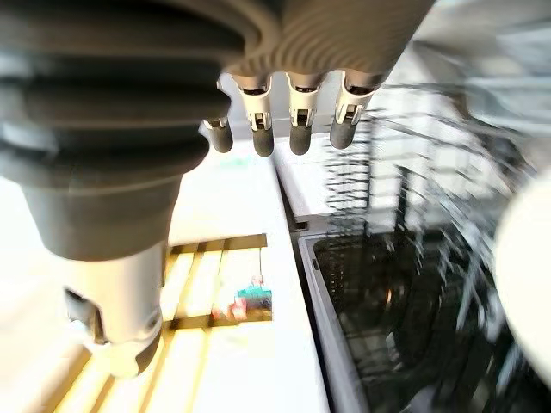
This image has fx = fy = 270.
Let me know the depth of the point at (x=392, y=58). Measure in cm.
=> Roughly 8.8 cm.
Which is nearer to us in this shot, the point at (x=92, y=329) or the point at (x=243, y=80)?
=> the point at (x=92, y=329)
Tell me whether the point at (x=352, y=231) is closer to the camera than the point at (x=132, y=181). Write 1 for yes and 0 for no.
=> 0
Straight-line distance, the point at (x=352, y=231) to the point at (x=132, y=181), in cm?
=> Roughly 51.8 cm.
